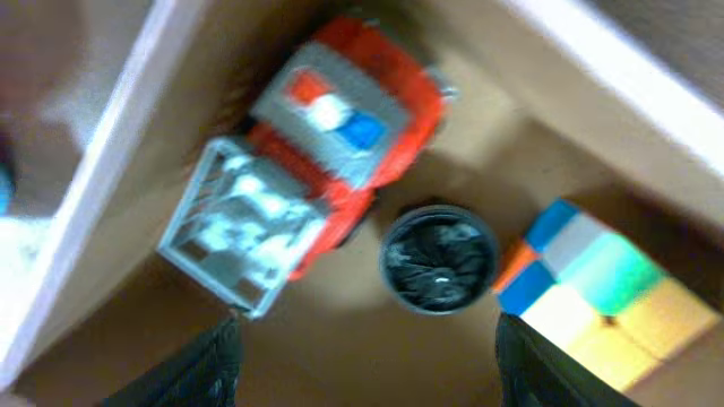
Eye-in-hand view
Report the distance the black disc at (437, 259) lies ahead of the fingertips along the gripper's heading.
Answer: 7.6 cm
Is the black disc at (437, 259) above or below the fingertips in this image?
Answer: above
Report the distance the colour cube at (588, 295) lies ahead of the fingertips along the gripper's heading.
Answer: 3.6 cm
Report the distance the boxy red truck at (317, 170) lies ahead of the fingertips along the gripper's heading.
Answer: 3.6 cm
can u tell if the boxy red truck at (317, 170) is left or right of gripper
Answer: left
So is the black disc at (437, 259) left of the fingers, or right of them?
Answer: right
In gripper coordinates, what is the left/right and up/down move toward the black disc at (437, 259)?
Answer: right by 3.7 cm and down by 2.6 cm
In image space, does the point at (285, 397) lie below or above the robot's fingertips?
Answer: below
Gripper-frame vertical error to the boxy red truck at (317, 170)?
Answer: up by 3.3 cm
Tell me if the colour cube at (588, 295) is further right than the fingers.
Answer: yes
